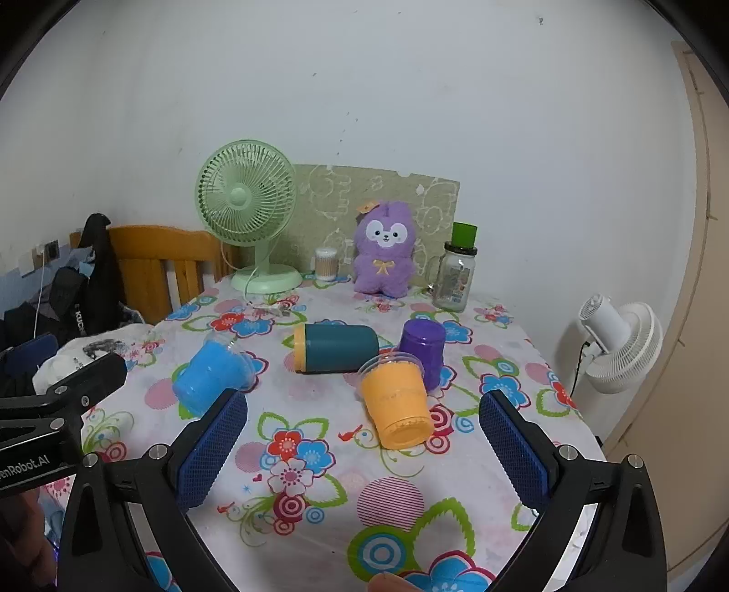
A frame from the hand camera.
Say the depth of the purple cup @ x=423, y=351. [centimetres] 31.1
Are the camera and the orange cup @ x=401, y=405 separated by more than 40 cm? Nope
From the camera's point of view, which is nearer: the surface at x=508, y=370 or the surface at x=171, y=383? surface at x=171, y=383
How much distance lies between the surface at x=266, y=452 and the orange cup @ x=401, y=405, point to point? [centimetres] 13.7
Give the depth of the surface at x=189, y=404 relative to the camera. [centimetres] 24.3
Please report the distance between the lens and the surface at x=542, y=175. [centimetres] 55.7
